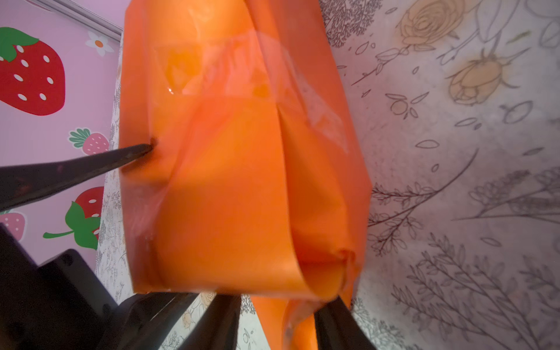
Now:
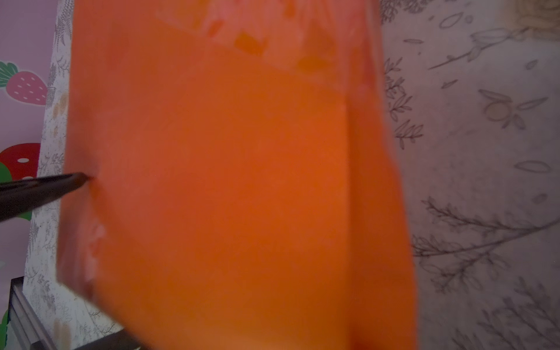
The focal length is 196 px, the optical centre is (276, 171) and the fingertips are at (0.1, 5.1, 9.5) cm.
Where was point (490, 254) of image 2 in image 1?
[408, 218]
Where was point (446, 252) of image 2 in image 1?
[379, 222]
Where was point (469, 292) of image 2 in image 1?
[398, 251]
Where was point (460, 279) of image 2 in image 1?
[391, 242]
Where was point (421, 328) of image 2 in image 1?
[368, 287]
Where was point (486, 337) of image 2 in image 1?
[414, 287]
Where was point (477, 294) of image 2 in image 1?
[403, 253]
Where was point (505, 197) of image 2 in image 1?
[412, 171]
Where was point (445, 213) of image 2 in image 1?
[374, 191]
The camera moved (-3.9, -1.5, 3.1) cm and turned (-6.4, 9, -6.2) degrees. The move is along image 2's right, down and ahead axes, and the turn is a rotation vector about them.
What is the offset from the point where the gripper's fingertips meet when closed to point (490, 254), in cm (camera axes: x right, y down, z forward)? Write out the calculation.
Same point in image 1: (408, 218)
Lens distortion: small
Corrected for the turn = (408, 218) rotated by (6.4, -9, 6.2) degrees = (361, 203)
Parallax in x = 361 - 490 = -129 px
Pixels from centre = 361 - 276 = 85 px
Depth = (focal length * move right - pixels from centre * move ahead) / parallax = (196 * (-3.9) - 85 * 3.1) / (-129) = (-764.4 - 263.5) / (-129) = -1027.9 / (-129) = 8.0 cm
Right of the camera: about 8.7 cm
Down from the camera: about 3.2 cm
From the fingertips = (right, down, depth) - fingertips = (8.7, 3.2, 8.0) - (0.1, 5.1, 9.5) = (8.6, -1.9, -1.5) cm
If I closed now, would that point be between the fingertips? no
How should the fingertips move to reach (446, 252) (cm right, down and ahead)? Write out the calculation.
Same point in image 1: (379, 222)
Lens distortion: small
Corrected for the turn = (379, 222) rotated by (6.4, -9, 6.2) degrees = (336, 205)
Parallax in x = 336 - 446 = -110 px
Pixels from centre = 336 - 276 = 60 px
Depth = (focal length * move right - pixels from centre * move ahead) / parallax = (196 * (-3.9) - 60 * 3.1) / (-110) = (-764.4 - 186) / (-110) = -950.4 / (-110) = 8.6 cm
Right of the camera: about 7.5 cm
Down from the camera: about 3.3 cm
From the fingertips = (right, down, depth) - fingertips = (7.5, 3.3, 8.6) - (0.1, 5.1, 9.5) = (7.4, -1.8, -0.9) cm
If I closed now, would that point be between the fingertips? no
